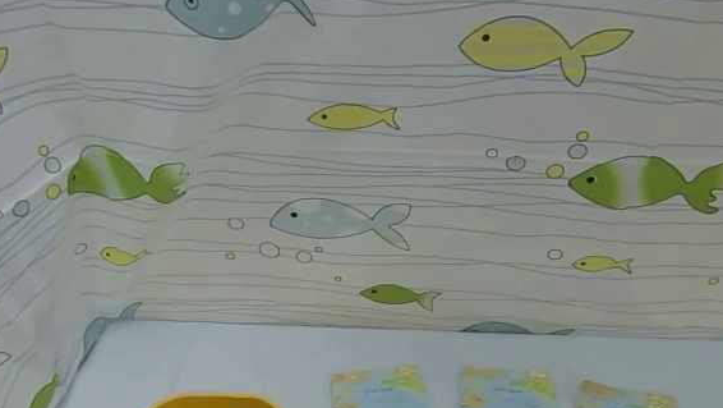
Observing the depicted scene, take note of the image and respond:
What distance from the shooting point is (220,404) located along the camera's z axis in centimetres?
63.4

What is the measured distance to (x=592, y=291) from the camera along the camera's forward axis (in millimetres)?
741

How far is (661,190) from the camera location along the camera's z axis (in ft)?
2.12

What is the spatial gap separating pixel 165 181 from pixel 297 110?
0.17 meters

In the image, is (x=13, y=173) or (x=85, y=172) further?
(x=85, y=172)

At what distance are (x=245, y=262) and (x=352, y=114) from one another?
27.5 cm

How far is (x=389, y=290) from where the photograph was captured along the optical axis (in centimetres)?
77.2

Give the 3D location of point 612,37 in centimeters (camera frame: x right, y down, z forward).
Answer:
(22.4, -16.4, 55.9)

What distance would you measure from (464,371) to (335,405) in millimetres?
168

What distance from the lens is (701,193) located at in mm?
645

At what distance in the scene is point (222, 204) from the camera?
70.4 centimetres

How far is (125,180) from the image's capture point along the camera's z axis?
0.67 m

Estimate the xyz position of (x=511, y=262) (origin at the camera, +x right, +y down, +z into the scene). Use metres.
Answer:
(0.182, 0.078, 0.719)

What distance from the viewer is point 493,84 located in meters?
0.59

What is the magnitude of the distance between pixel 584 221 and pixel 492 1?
0.28 m

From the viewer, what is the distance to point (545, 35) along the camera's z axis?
0.56 m

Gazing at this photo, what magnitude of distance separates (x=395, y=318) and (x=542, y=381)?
21.1cm

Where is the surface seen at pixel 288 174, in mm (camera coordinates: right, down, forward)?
(-81, -36, 672)

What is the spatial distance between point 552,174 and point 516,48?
15.5 cm
